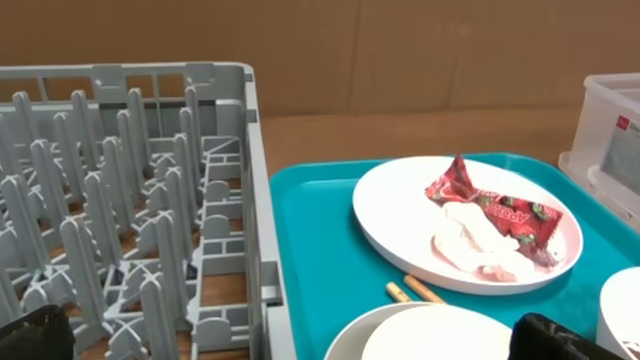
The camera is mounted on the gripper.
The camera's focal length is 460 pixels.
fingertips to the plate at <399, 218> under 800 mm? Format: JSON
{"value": true}
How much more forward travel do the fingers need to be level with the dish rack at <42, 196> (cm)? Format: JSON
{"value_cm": 24.4}
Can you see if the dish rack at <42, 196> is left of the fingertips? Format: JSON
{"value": true}
